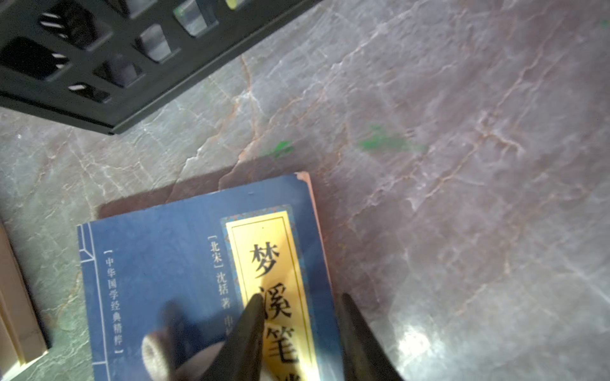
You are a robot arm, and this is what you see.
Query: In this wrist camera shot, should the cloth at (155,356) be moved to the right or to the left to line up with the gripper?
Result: right
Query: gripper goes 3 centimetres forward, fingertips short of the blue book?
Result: No
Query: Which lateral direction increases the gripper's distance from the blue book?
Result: right
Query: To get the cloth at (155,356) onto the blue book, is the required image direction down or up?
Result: up
